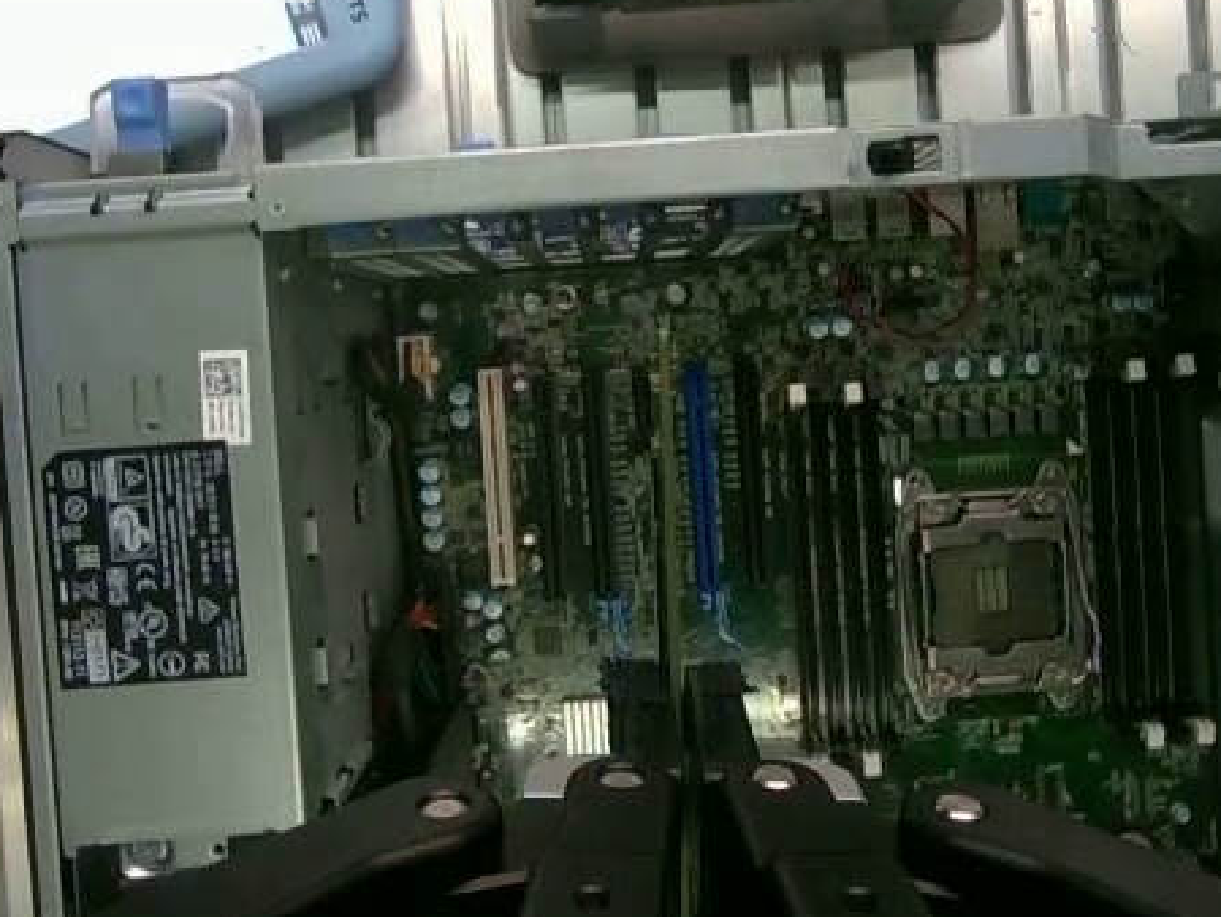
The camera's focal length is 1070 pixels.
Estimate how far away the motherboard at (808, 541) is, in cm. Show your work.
Physical size ≈ 31.5 cm
Edges: (425, 565), (1197, 518)
Size in the image = √((1197 − 425)² + (565 − 518)²) = 773 px
Depth = focal length × physical size / size in the image = 1070 × 31.5 / 773 = 43.6 cm
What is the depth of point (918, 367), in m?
0.434
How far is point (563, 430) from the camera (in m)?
0.431
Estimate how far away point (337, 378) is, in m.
0.356
